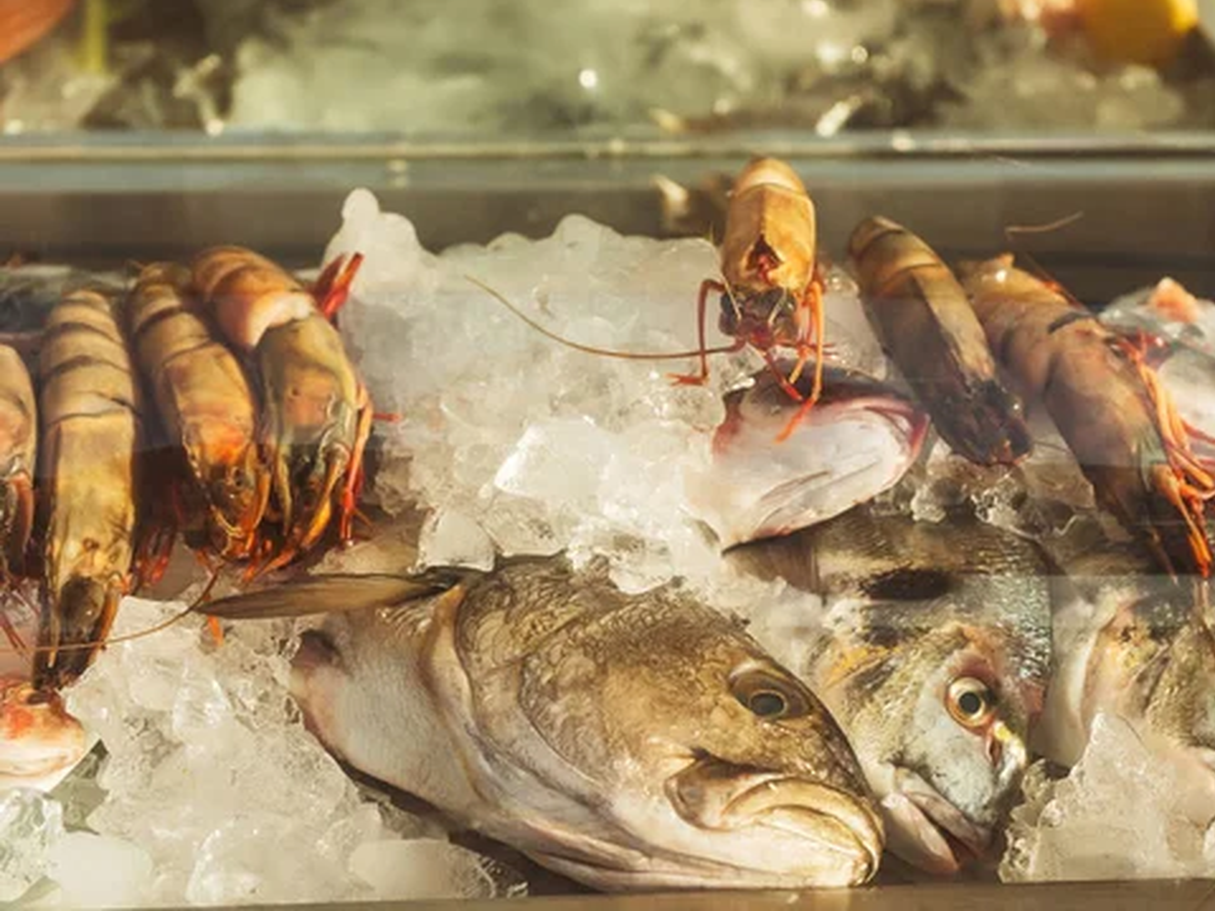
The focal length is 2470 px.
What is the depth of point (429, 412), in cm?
109.4
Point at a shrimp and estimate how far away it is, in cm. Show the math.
Position in the image: (84, 483)
Endpoints: (69, 681), (90, 290)
Size in the image = sqrt((90 - 69)^2 + (681 - 290)^2) = 392 px
Physical size ≈ 16.3 cm
Depth = focal length * physical size / size in the image = 2470 * 16.3 / 392 = 102.7 cm
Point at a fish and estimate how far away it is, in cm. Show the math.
Position in the image: (582, 724)
Endpoints: (211, 602), (881, 825)
Size in the image = sqrt((881 - 211)^2 + (825 - 602)^2) = 706 px
Physical size ≈ 28.7 cm
Depth = focal length * physical size / size in the image = 2470 * 28.7 / 706 = 100.4 cm
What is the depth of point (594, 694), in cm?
99.9
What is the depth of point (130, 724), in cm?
104.6
